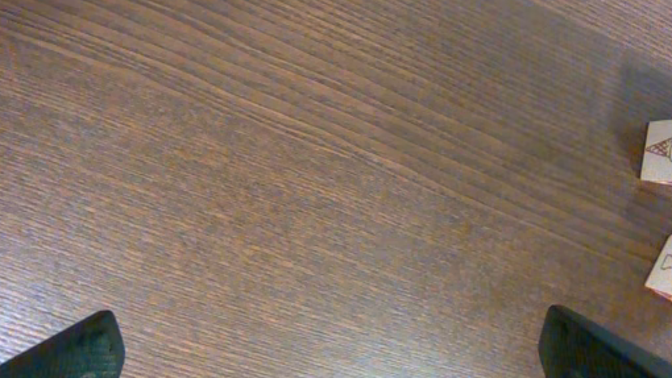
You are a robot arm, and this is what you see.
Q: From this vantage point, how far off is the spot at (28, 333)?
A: approximately 18.3 cm
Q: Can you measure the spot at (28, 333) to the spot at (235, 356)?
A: approximately 8.9 cm
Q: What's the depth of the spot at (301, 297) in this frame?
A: approximately 19.9 cm
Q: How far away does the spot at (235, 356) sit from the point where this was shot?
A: approximately 19.6 cm
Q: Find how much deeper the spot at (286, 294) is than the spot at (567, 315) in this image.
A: approximately 11.0 cm
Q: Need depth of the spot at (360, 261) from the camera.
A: approximately 20.2 cm
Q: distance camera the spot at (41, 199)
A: approximately 18.1 cm
